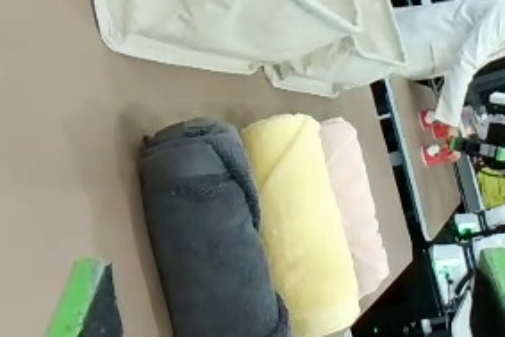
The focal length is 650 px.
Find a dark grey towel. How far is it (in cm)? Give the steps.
Location: (216, 261)
Opposite edges: (162, 284), (265, 258)
Size in the image = √((265 - 162)² + (284 - 258)²) = 106 px
Physical size ≈ 7.4 cm
Depth = focal length × physical size / size in the image = 650 × 7.4 / 106 = 45.4 cm
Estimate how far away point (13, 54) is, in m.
0.36
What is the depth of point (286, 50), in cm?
62.6
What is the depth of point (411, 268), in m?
2.08
